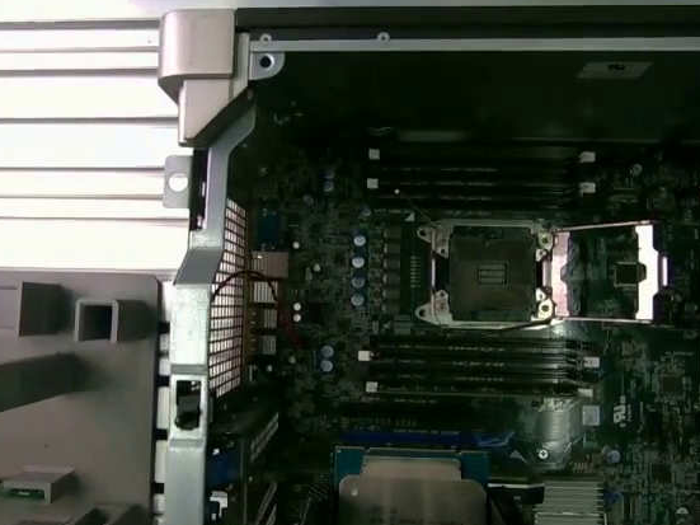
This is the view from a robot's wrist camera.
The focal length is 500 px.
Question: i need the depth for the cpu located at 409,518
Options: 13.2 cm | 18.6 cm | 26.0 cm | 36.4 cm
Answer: 13.2 cm

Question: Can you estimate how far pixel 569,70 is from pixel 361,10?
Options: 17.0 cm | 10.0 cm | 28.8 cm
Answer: 10.0 cm

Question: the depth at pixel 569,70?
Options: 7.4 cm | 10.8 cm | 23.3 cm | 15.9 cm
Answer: 23.3 cm

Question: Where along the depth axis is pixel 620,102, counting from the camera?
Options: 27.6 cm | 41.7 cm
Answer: 27.6 cm

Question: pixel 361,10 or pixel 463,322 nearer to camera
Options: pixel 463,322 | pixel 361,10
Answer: pixel 361,10

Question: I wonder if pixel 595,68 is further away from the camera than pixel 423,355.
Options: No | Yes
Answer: No

